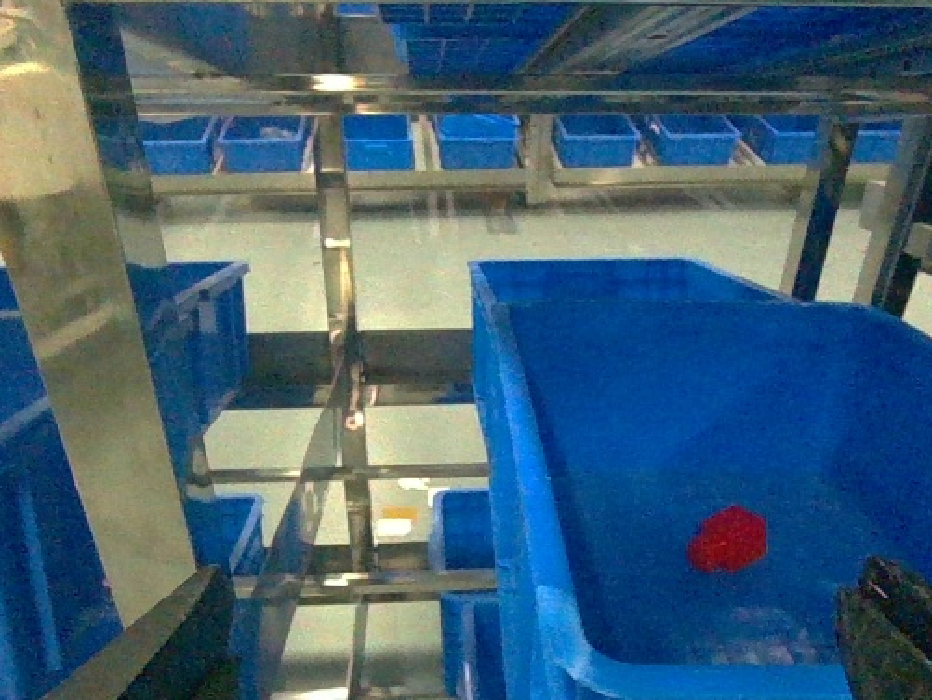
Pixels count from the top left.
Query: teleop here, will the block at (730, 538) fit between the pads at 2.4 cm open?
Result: No
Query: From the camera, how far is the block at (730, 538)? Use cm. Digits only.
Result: 55.9
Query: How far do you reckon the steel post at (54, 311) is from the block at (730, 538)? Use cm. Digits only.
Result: 47.1
